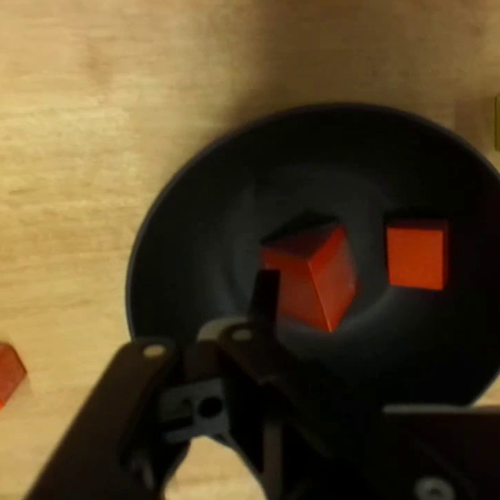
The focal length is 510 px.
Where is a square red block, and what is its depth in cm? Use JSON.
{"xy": [417, 257], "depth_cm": 25.3}
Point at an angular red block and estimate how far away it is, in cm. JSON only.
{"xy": [312, 278], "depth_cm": 23.1}
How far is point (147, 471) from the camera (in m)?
0.09
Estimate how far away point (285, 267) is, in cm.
24.2
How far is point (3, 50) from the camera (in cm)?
22.6
